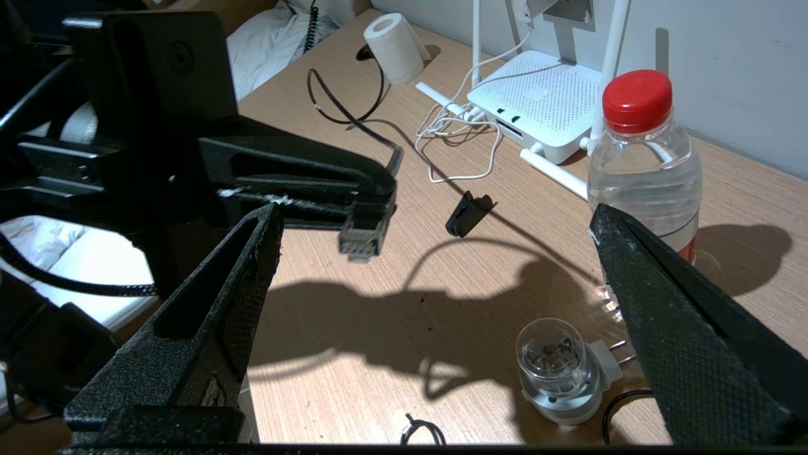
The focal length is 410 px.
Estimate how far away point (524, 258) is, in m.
0.411
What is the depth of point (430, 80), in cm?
69.7
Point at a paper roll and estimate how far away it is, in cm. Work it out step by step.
Pixel: (396, 46)
Endpoints: (376, 59), (417, 35)
Span in pixels = sqrt((417 - 376)**2 + (59 - 35)**2) = 48 px
True span ~ 8.2 cm
Depth = focal length * true span / span in pixels = 410 * 8.2 / 48 = 70.0 cm
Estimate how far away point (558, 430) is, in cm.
30.7
